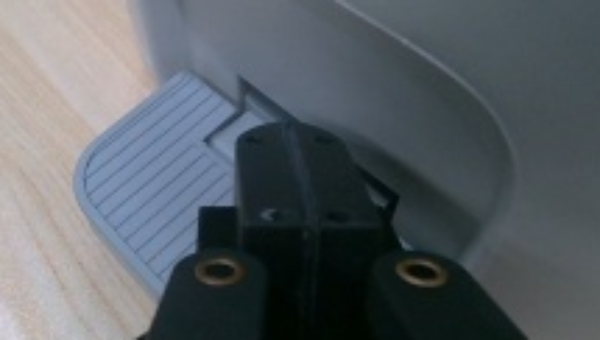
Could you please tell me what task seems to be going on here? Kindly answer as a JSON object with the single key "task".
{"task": "pressing the foot pedal of what looks like a grey bin"}

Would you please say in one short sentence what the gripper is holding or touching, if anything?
The gripper is over the grey ribbed pedal and seems to be touching or about to press it, though the contact point is hidden.

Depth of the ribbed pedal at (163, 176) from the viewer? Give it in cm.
11

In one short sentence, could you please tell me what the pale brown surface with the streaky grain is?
It is a wooden or wood-look surface, probably a floor or tabletop.

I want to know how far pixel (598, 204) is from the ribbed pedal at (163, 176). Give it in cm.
7

